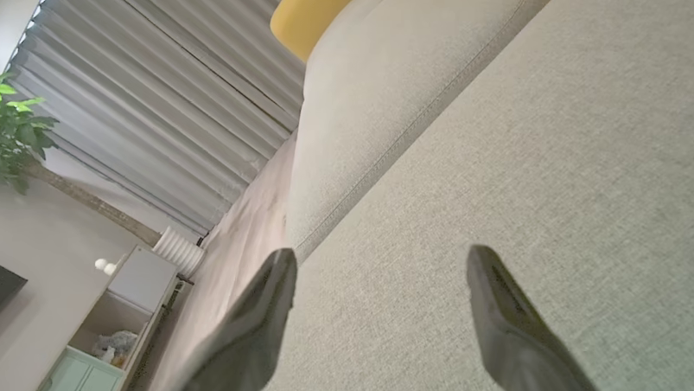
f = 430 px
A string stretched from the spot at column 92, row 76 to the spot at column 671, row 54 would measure 4146 mm.
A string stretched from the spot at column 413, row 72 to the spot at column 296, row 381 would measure 487 mm.
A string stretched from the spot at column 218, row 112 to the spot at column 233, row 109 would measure 133 mm.
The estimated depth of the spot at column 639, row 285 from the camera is 152 mm.
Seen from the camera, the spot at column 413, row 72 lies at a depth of 642 mm.
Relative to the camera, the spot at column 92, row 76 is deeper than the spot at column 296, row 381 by 3309 mm.
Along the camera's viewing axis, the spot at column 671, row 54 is 211 mm out.
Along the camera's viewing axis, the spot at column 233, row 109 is 3757 mm out.
